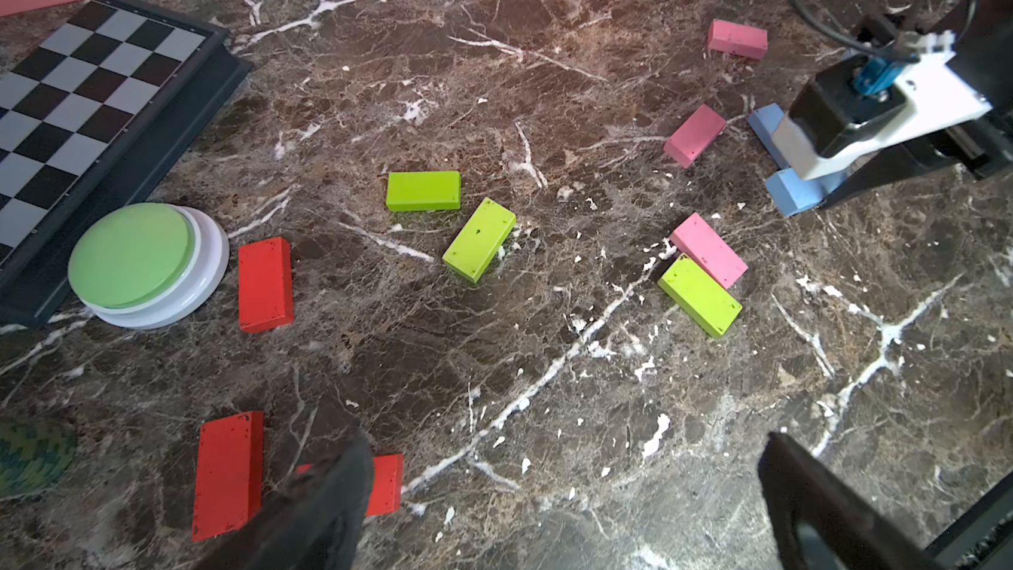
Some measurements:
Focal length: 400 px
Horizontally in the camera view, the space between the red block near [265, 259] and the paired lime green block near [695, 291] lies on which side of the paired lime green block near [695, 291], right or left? left
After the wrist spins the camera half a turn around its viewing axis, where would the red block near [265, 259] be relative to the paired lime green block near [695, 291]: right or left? right
